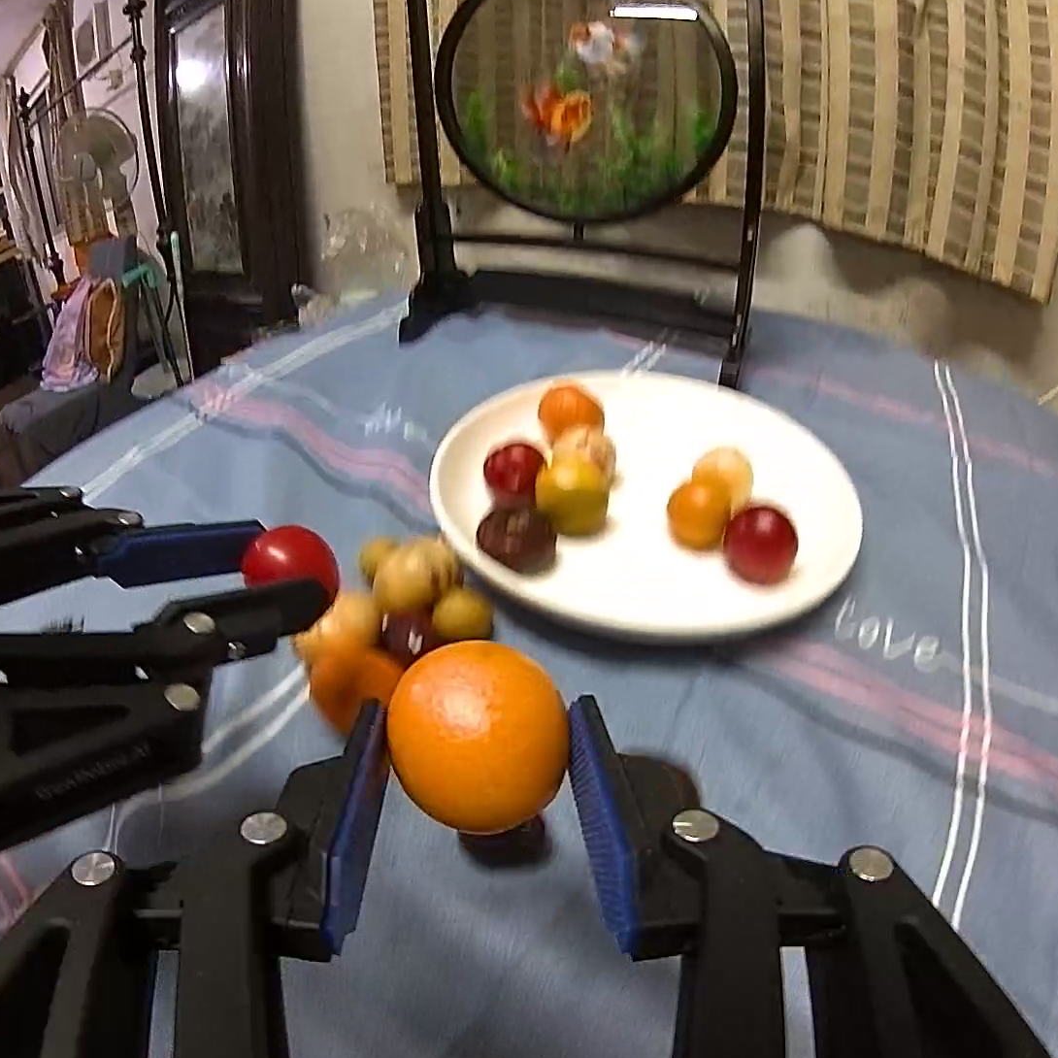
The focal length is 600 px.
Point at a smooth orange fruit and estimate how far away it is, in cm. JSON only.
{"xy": [477, 719], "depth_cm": 10.3}
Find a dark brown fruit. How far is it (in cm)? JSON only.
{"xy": [514, 536], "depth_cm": 29.9}
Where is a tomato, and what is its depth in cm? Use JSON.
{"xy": [282, 553], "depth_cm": 17.5}
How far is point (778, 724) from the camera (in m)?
0.23
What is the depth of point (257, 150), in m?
1.23
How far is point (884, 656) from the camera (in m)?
0.25
